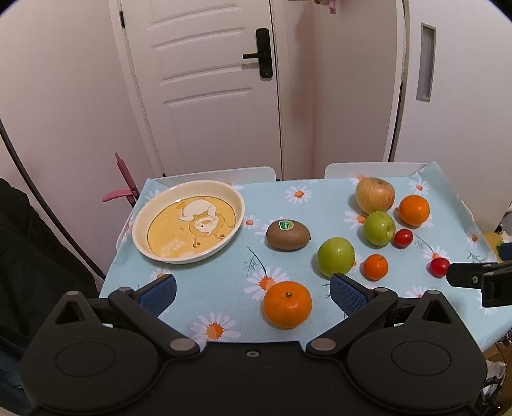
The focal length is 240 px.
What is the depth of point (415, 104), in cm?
41.7
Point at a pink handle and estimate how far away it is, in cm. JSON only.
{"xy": [124, 171], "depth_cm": 56.6}
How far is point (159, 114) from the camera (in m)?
1.190
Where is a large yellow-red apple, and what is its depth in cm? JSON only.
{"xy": [375, 195], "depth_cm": 35.7}
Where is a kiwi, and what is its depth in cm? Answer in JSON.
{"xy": [287, 234], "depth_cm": 34.1}
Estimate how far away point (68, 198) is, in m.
0.696
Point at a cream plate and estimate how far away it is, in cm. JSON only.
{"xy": [189, 221], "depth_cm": 42.2}
